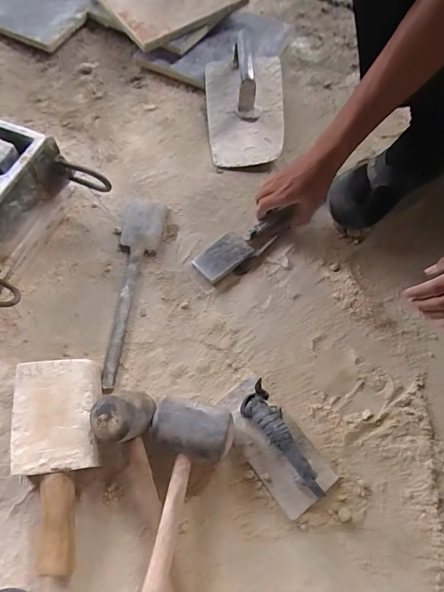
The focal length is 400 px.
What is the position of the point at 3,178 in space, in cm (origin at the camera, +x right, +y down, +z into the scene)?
(-29.3, -15.7, 52.7)

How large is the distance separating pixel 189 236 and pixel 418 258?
39.2 cm

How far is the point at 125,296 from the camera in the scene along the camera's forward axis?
61.5 cm

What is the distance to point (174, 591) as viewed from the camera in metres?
0.454

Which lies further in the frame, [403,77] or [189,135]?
[189,135]

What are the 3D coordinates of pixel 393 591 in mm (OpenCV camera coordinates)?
(214, 370, 487)

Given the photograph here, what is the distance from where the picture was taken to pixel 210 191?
2.366 ft

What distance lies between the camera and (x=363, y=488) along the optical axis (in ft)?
1.740

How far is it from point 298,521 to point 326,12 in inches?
43.94

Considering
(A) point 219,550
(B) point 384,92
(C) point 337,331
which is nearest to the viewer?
(A) point 219,550

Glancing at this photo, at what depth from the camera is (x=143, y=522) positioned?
487 millimetres

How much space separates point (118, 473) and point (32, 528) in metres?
0.119

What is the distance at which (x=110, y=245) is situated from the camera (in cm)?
65.0

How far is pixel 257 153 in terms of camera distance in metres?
0.759

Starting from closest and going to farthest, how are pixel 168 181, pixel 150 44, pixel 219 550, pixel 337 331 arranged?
pixel 219 550 → pixel 337 331 → pixel 168 181 → pixel 150 44

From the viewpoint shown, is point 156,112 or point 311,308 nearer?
point 311,308

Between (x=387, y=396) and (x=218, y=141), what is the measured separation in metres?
0.536

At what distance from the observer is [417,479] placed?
1.774 feet

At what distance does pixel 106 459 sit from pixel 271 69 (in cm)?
76.4

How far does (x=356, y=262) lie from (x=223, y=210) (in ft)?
0.801

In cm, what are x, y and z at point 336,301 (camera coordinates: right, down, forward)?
(18.4, 1.0, 64.9)

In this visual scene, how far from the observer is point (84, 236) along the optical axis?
0.655m

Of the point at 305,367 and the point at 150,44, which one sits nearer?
the point at 305,367
